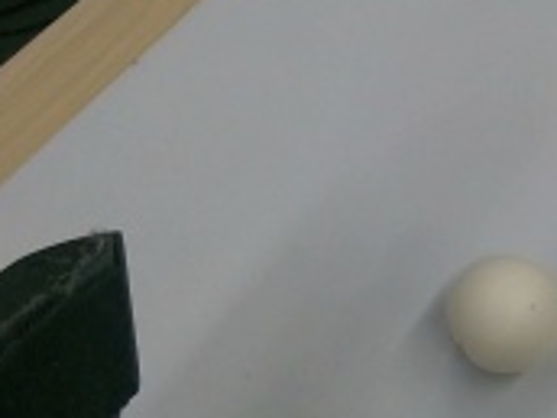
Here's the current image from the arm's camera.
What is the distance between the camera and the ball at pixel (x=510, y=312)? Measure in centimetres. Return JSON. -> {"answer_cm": 21.8}
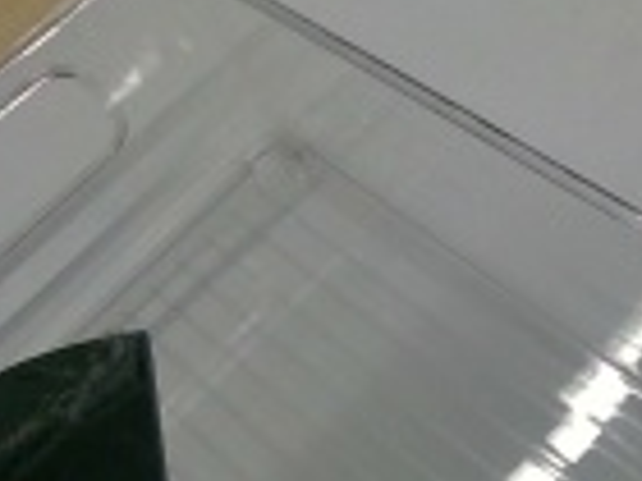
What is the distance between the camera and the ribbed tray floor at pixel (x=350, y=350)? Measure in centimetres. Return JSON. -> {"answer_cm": 27.7}
